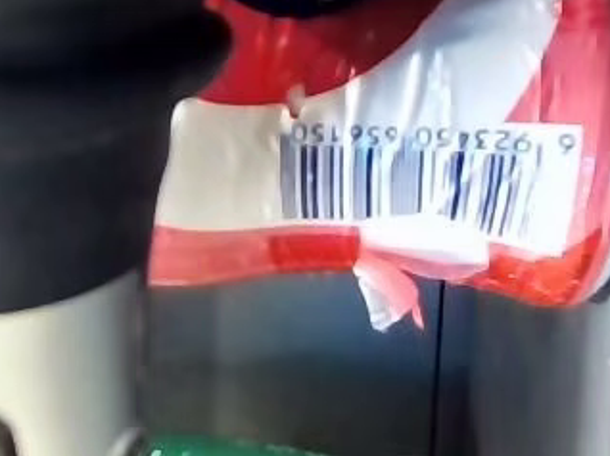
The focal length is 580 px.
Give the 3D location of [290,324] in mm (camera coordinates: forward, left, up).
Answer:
(319, 8, -51)

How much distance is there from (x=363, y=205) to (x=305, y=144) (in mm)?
13

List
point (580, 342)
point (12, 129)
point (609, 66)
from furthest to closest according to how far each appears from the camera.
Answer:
1. point (580, 342)
2. point (609, 66)
3. point (12, 129)

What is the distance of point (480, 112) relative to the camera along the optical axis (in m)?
0.083

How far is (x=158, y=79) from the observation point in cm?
5.3

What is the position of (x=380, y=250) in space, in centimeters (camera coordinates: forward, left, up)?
(9.2, -1.2, -0.3)

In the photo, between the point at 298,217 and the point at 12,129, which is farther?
the point at 298,217

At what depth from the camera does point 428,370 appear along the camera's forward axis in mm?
313

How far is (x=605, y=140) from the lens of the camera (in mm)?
80

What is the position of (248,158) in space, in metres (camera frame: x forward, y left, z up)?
(0.091, 0.009, 0.011)

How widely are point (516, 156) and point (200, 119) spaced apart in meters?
0.048

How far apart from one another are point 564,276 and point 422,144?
2.9 cm

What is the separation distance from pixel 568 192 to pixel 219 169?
5.2 cm

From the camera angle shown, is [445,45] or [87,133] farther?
[445,45]

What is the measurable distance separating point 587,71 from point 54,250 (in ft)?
0.234

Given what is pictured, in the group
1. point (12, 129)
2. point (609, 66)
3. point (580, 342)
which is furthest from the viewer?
point (580, 342)

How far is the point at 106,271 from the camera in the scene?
0.204 ft

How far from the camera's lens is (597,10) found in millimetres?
78

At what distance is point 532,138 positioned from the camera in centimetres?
8.2

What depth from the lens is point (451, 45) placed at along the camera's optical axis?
0.083m

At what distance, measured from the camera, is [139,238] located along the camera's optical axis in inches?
2.52

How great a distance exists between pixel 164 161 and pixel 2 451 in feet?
0.125

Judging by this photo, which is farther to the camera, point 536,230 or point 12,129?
point 536,230
